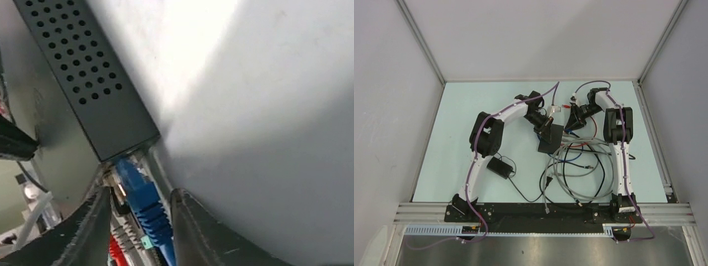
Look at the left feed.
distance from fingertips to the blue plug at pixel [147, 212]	1.1 cm
